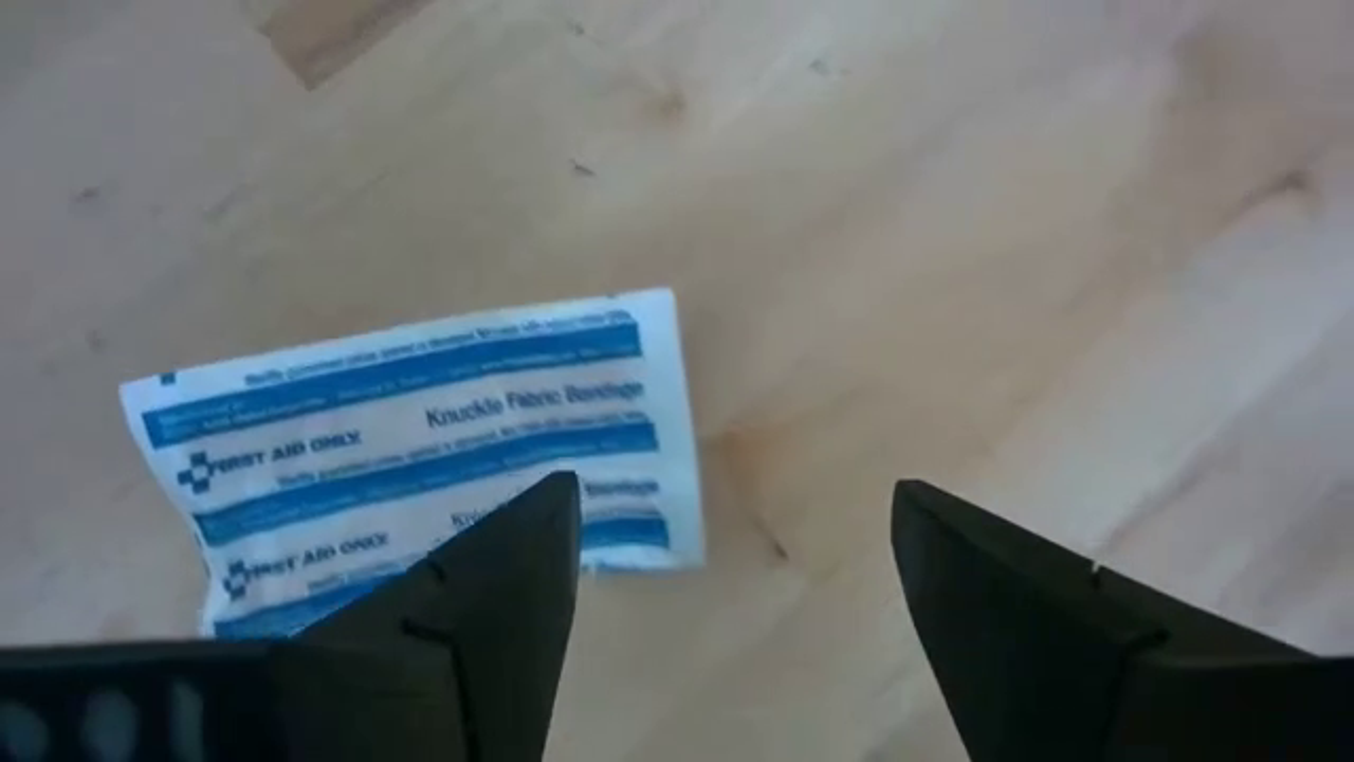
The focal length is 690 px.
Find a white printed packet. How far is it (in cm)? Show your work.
Position in the image: (335, 447)
Edge pixels: (178, 507), (689, 422)
Span in pixels = √((689 - 178)² + (507 - 422)²) = 518 px
Physical span ≈ 8.5 cm
Distance from the camera = focal length × physical span / span in pixels = 690 × 8.5 / 518 = 11.3 cm
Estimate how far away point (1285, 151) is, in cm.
16.3
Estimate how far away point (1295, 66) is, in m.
0.160
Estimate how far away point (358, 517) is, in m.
0.117
